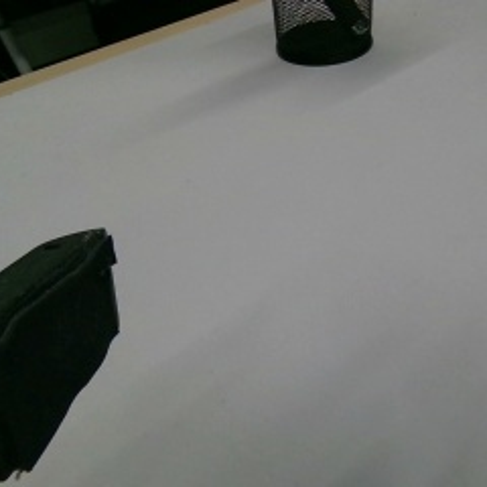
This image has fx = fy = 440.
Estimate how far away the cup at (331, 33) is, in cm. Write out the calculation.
Actual size ~ 8.0 cm
Edge pixels: (276, 33), (372, 33)
Size in pixels = 372 - 276 = 96 px
Depth = focal length * actual size / size in pixels = 440 * 8.0 / 96 = 36.7 cm
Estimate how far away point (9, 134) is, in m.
0.320
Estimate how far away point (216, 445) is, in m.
0.150
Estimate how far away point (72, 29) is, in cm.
138.8
